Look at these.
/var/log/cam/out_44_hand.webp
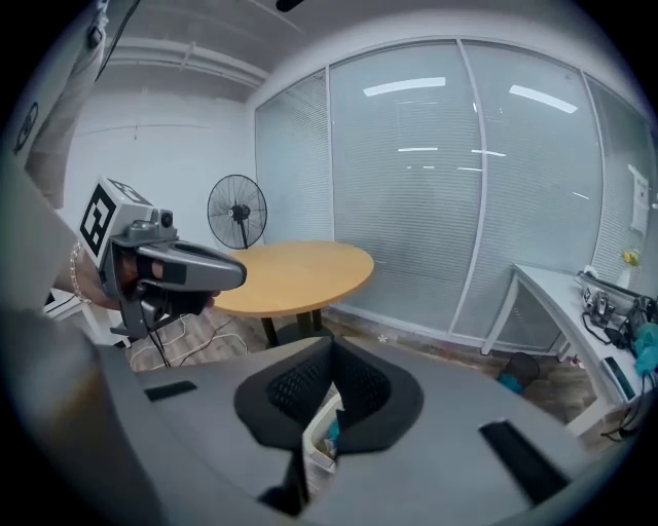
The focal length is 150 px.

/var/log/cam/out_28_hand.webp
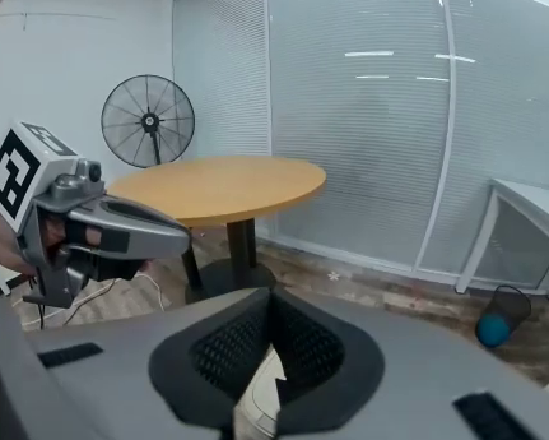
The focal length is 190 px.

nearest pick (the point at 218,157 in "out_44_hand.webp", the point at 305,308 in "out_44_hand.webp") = The point at 305,308 in "out_44_hand.webp".
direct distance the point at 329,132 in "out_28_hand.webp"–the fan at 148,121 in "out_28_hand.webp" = 1408 mm.
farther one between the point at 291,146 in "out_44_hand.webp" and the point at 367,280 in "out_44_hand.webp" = The point at 291,146 in "out_44_hand.webp".
